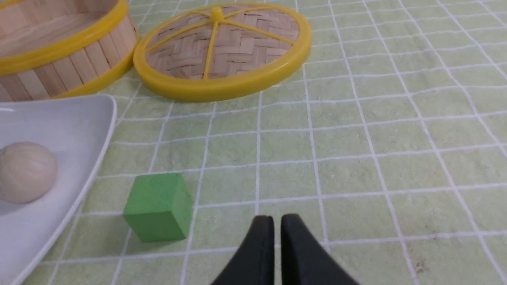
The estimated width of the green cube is 2.0 in.
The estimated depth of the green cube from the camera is 9.5 in.
